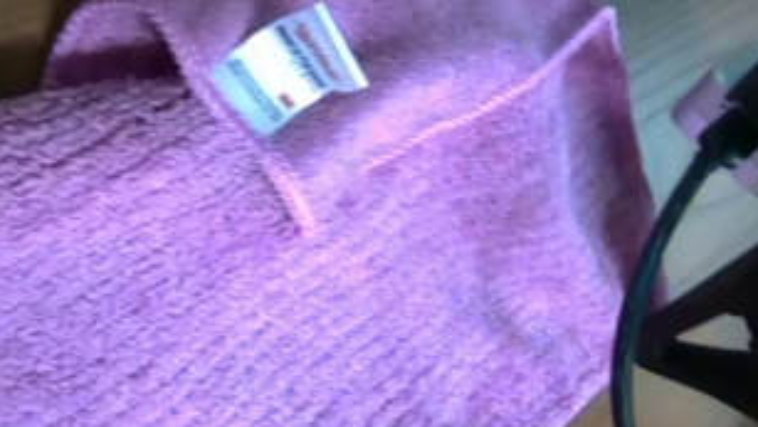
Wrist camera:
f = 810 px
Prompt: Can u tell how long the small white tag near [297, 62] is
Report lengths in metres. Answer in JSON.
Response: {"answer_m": 0.029}

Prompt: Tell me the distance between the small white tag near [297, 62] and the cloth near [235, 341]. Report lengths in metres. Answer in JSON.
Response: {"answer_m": 0.071}

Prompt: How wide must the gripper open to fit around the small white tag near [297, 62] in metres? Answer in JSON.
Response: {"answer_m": 0.020}

